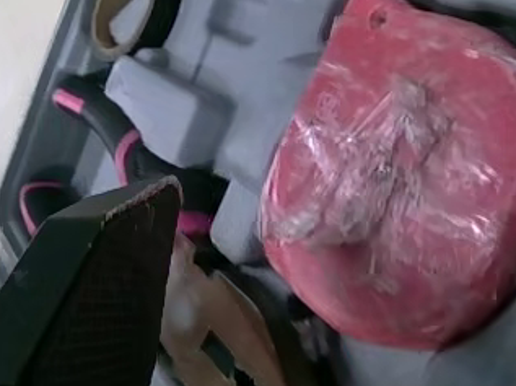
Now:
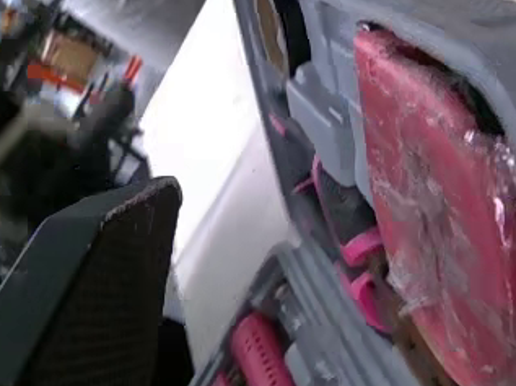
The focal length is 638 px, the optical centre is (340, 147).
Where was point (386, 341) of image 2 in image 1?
hidden
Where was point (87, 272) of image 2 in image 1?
on the gripper
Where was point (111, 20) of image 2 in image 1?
out of view
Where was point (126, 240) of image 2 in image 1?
on the gripper
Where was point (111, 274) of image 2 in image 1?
on the gripper
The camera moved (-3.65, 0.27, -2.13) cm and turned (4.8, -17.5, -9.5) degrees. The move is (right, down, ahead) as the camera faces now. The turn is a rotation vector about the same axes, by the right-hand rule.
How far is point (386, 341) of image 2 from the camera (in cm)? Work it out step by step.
Same point in image 1: hidden, so can't triangulate
Depth ≈ 18.8 cm
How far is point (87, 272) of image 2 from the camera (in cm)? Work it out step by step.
Same point in image 1: it moves with the camera, so can't triangulate
Depth ≈ 6.6 cm
